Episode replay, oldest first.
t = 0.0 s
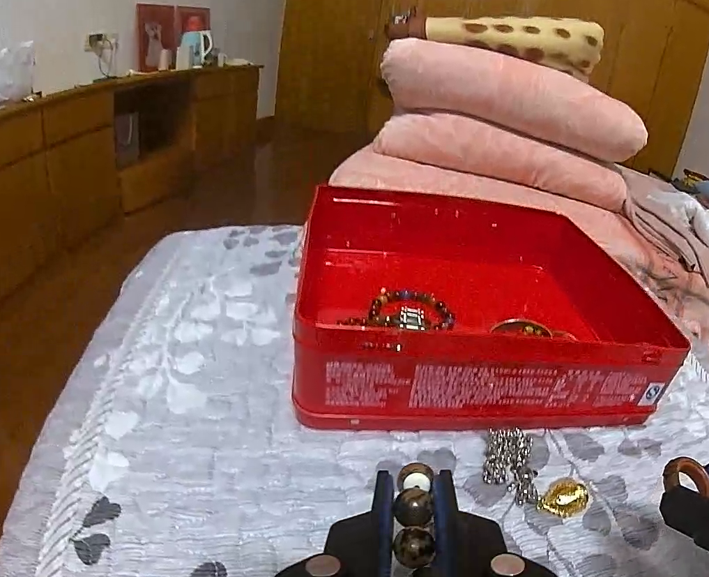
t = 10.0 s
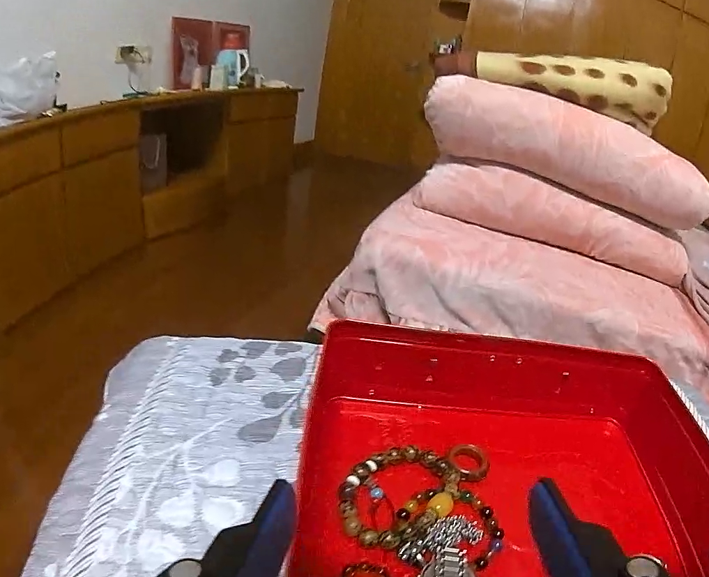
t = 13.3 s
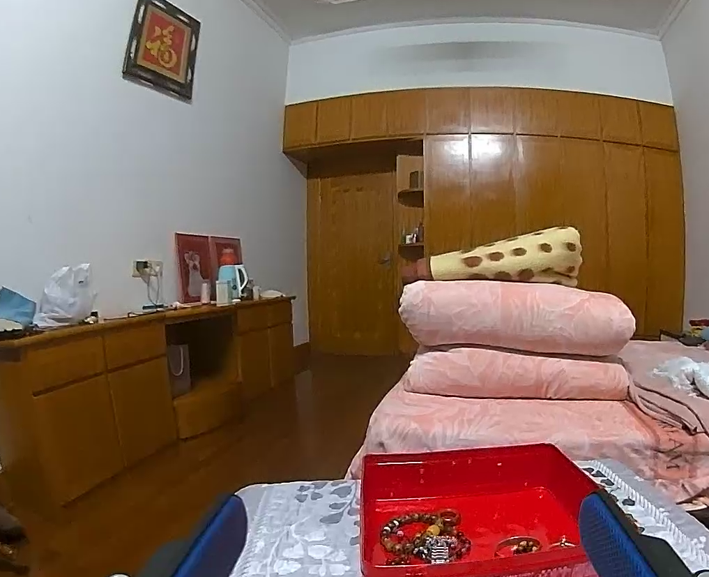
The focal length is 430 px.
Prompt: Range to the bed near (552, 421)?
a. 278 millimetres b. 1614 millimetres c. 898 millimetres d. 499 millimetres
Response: c

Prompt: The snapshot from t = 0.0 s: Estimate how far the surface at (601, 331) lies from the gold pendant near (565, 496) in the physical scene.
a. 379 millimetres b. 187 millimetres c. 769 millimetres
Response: b

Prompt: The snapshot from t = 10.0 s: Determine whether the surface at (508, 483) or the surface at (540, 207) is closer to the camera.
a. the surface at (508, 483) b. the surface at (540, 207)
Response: a

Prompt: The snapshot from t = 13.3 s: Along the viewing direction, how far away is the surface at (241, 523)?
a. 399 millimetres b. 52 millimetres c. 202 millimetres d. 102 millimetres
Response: d

